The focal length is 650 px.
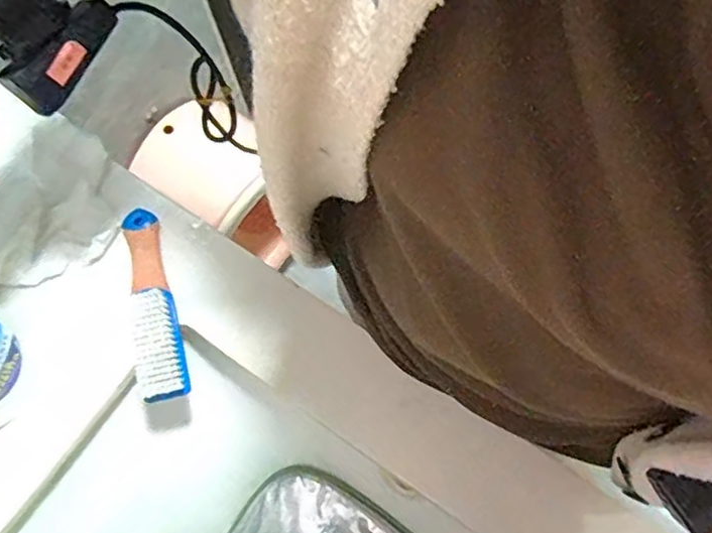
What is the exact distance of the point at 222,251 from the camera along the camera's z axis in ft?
1.847

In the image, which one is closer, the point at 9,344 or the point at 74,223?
the point at 9,344

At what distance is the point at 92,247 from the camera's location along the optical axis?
0.563 m

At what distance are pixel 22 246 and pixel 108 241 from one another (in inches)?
2.76

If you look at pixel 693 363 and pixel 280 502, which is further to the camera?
pixel 280 502

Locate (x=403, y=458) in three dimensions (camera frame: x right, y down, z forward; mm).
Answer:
(37, 147, 488)

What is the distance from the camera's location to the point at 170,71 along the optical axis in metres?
0.945

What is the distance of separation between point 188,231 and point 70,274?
4.03 inches

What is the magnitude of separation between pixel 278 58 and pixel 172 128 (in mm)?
820

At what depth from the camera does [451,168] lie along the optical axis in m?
0.194

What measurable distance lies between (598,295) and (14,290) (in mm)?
510

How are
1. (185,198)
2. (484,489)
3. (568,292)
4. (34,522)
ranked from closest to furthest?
(568,292) → (484,489) → (34,522) → (185,198)

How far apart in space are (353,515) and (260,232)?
0.857m

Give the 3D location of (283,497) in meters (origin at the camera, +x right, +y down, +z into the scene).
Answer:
(-0.062, 0.202, 0.564)

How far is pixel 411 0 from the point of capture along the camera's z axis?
157 mm

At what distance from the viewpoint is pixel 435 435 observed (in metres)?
0.492

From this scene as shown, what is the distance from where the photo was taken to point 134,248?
0.557 meters

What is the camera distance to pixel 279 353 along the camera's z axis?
1.694 feet

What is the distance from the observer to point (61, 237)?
0.571 meters

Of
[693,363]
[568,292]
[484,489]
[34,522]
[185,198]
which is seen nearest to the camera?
[693,363]

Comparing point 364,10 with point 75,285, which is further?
point 75,285

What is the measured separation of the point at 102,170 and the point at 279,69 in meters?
0.427

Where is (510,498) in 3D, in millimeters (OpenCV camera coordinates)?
(116, 173, 470)
